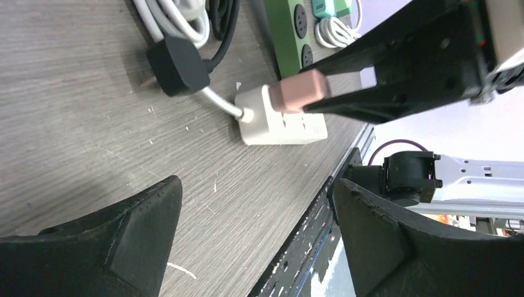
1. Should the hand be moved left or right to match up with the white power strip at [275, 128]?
Right.
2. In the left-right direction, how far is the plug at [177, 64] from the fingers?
Left by 4.8 centimeters.
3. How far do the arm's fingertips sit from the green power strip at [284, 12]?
21.0 centimeters.
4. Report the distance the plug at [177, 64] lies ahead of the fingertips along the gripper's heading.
5.8 centimeters.
